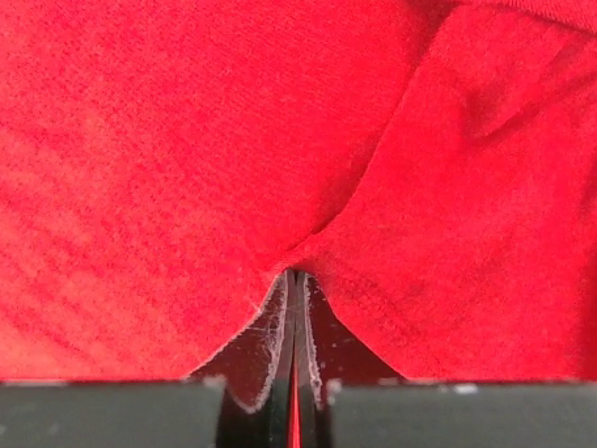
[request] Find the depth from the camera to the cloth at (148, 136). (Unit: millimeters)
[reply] Along the camera's viewing axis, the cloth at (148, 136) is 139 mm out.
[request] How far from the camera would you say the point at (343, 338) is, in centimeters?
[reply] The estimated depth of the point at (343, 338) from the camera is 9.7 cm.
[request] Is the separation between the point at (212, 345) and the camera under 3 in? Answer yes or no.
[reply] No.
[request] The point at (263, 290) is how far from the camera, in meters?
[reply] The point at (263, 290) is at a depth of 0.157 m.
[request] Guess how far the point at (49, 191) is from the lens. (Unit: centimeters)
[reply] The z-distance from the camera to the point at (49, 191) is 14.5 cm.
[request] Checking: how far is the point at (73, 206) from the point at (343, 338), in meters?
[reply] Going straight from the point at (73, 206) to the point at (343, 338) covers 0.093 m.
